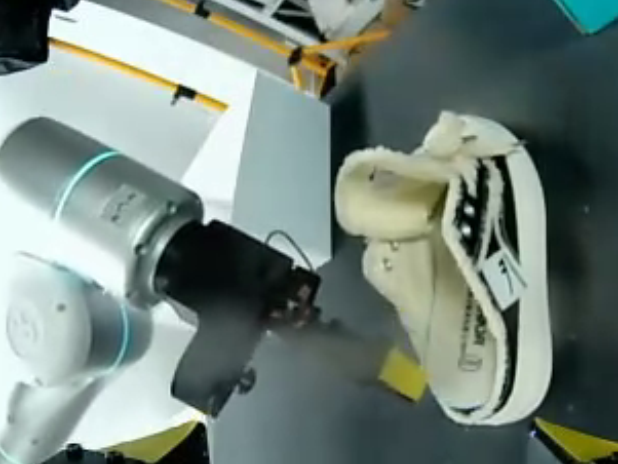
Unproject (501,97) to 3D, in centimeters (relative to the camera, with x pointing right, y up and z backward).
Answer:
(18.3, 13.6, -38.1)

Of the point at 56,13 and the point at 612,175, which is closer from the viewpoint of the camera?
the point at 612,175

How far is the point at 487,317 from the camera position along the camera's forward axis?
24.4 centimetres

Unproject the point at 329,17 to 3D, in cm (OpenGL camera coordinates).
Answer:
(8.5, 129.8, -240.0)

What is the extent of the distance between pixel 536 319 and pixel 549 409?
6.6 cm

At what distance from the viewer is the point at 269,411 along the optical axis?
570 mm

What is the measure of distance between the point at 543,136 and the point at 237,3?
2.37 m

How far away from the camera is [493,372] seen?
10.34 inches

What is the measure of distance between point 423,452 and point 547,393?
128mm

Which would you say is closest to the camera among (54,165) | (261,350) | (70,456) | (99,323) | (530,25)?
(70,456)

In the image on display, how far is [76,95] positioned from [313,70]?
125.8cm

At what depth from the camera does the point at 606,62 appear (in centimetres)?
28.2

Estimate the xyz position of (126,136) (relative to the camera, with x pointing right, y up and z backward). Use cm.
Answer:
(-80.9, 42.9, -176.7)

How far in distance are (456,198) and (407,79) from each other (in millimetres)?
326

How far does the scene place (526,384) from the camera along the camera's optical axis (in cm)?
23.9

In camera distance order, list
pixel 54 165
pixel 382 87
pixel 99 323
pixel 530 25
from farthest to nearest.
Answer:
pixel 382 87
pixel 530 25
pixel 99 323
pixel 54 165

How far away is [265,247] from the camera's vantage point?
0.28 metres

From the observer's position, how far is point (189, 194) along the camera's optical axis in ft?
0.98

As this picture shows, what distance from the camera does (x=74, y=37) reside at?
5.962ft

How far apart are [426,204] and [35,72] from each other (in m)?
2.04

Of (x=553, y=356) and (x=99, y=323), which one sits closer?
(x=553, y=356)

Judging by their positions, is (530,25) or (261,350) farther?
(261,350)

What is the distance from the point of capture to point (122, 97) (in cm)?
183.2
